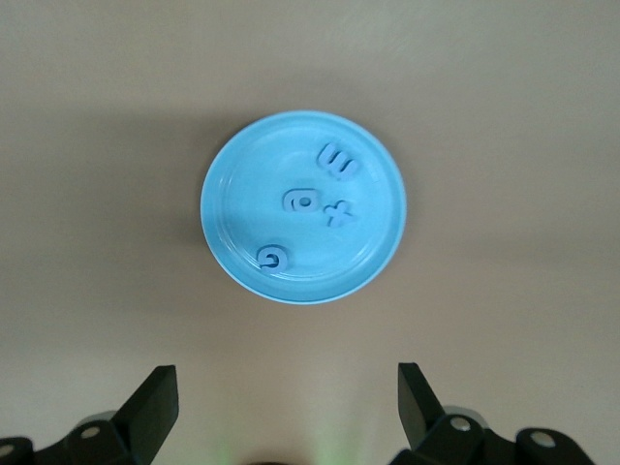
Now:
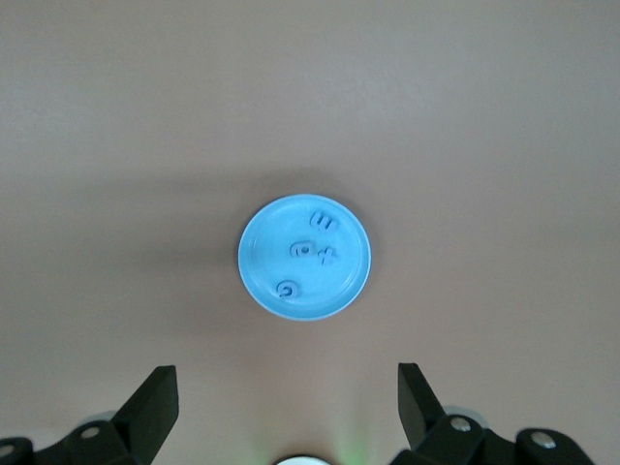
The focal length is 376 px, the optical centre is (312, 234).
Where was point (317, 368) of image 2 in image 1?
[304, 365]
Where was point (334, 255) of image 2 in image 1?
[348, 213]
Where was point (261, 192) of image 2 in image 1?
[243, 102]
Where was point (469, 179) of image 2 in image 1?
[569, 116]
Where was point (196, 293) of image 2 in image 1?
[136, 251]
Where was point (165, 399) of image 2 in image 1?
on the gripper
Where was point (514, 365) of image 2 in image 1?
[563, 378]
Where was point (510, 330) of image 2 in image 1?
[569, 336]
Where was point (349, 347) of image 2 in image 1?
[351, 341]
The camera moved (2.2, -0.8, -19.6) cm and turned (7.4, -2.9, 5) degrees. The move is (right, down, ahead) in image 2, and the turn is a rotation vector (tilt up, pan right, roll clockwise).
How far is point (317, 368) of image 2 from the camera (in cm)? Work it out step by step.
Same point in image 1: (304, 365)
Lens distortion: small
Without the rotation = (304, 365) rotated by (-7.4, 2.9, -5) degrees = (337, 422)
Shift in y = 422 - 368 = 54 px
Pixels from centre = 422 - 234 = 188 px
Depth = (focal length × move down - pixels from centre × move ahead) / shift = (376 × (-0.8) - 188 × (-19.6)) / 54 = (-300.8 - (-3684.8)) / 54 = 3384 / 54 = 62.7 cm
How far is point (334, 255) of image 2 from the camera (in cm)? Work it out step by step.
Same point in image 1: (348, 213)
Lens distortion: small
Without the rotation = (348, 213) rotated by (-7.4, 2.9, -5) degrees = (367, 258)
Shift in x = 367 - 334 = 33 px
Pixels from centre = 367 - 312 = 55 px
Depth = (focal length × move right - pixels from centre × move ahead) / shift = (376 × 2.2 - 55 × (-19.6)) / 33 = (827.2 - (-1078)) / 33 = 1905.2 / 33 = 57.7 cm
